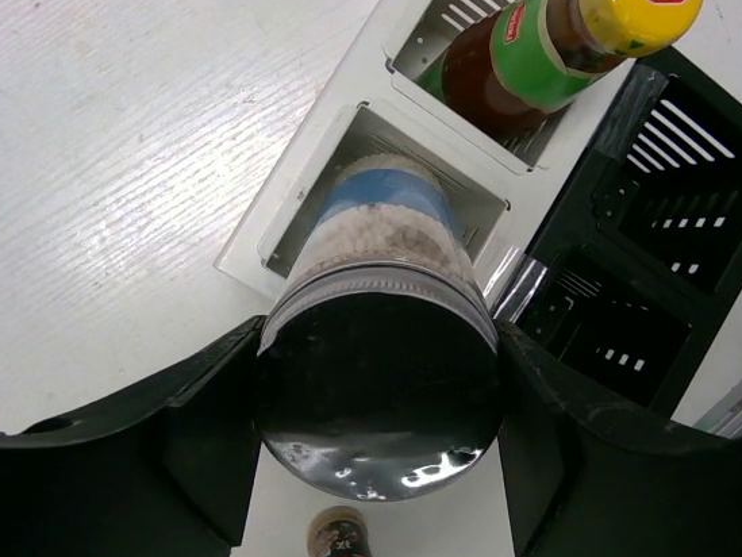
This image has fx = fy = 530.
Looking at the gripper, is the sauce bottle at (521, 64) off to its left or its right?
Right
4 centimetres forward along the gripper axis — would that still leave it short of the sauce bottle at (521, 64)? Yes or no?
Yes
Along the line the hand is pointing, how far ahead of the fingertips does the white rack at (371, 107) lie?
Approx. 10.0 centimetres
